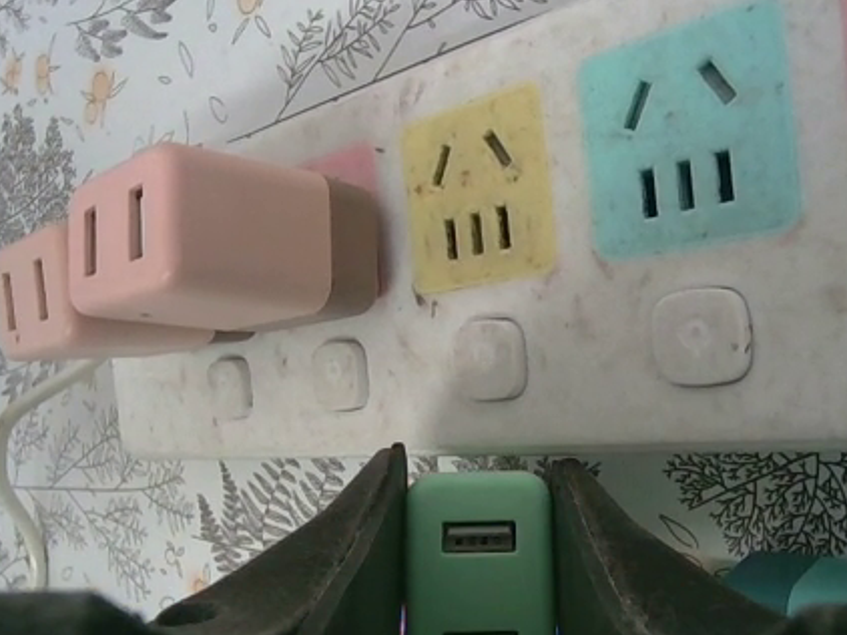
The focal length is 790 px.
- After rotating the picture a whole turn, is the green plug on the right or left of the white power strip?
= left
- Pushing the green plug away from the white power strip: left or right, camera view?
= left
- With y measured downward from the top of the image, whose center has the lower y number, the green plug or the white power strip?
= the white power strip
